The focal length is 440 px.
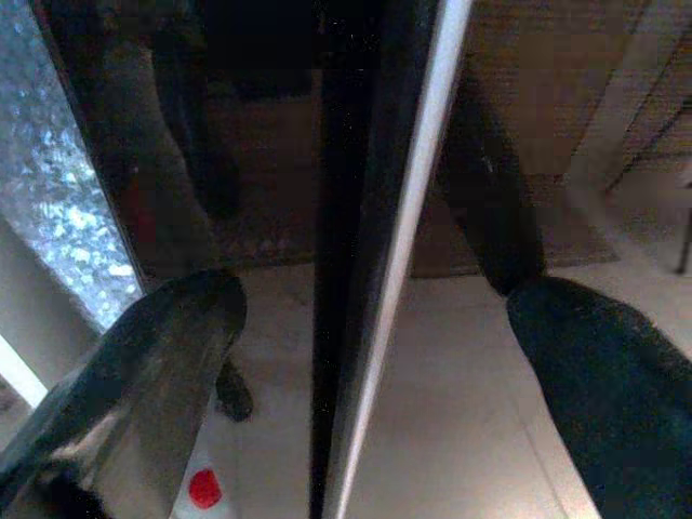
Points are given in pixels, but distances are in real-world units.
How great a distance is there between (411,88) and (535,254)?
6.1 cm

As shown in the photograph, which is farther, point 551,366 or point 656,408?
point 551,366

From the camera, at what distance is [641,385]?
6.3 centimetres

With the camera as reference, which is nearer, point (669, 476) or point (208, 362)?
point (669, 476)

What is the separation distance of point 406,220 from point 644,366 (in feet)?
0.139

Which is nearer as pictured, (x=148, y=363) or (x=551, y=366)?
(x=148, y=363)

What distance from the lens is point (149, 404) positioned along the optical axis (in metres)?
0.060

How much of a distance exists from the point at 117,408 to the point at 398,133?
0.059 meters

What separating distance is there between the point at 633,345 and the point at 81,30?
100 mm

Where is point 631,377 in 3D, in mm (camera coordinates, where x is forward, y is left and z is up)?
(64, -42, -18)

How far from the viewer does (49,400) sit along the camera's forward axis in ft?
0.189

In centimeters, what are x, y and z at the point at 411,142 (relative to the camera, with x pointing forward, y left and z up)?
(7.1, -1.0, 1.8)

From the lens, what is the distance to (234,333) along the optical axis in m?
0.102

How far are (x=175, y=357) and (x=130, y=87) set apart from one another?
4.7cm

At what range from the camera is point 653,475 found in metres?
0.061

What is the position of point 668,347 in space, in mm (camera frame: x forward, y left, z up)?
(66, -49, -14)

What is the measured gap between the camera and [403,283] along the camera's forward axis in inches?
3.54

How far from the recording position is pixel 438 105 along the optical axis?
6.6cm

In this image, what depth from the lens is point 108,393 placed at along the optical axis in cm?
5.8

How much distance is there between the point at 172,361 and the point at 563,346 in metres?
0.066

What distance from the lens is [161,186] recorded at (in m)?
0.096
